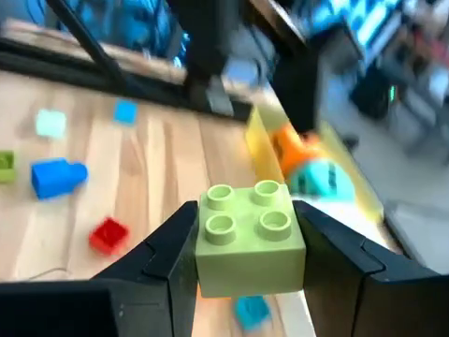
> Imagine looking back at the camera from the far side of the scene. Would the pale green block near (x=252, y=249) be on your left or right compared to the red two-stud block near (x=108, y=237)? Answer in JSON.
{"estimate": "left"}
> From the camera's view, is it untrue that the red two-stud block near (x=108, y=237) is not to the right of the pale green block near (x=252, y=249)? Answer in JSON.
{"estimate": "no"}
